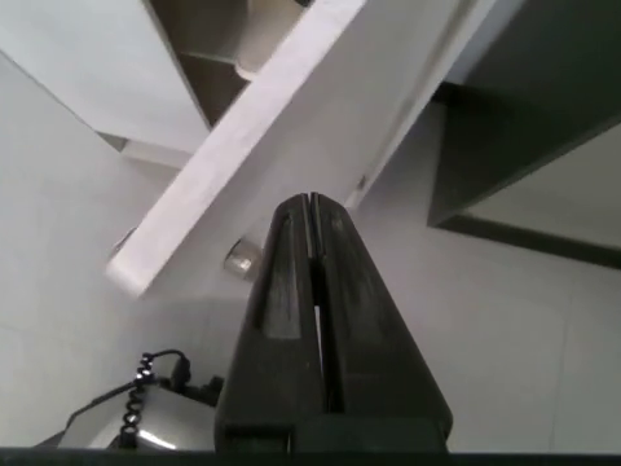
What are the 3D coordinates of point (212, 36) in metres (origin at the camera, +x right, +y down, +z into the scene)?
(-0.140, -0.278, 0.588)

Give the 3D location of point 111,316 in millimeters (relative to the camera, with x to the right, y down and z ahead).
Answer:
(-433, 182, 888)

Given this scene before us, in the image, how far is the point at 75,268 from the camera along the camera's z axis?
898 mm

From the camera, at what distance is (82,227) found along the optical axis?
91.0cm

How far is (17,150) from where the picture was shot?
94.3cm

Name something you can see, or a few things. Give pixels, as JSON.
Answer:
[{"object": "door panel", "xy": [255, 154]}]

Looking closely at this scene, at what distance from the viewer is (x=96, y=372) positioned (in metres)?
0.875

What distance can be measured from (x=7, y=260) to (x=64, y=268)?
13.9cm

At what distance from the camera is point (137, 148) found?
93.8 centimetres

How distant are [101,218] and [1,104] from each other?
0.396 metres

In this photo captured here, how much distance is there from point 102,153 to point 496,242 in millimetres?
893

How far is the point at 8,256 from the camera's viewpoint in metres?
0.903

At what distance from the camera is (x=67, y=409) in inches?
34.11

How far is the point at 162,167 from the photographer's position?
0.933 meters
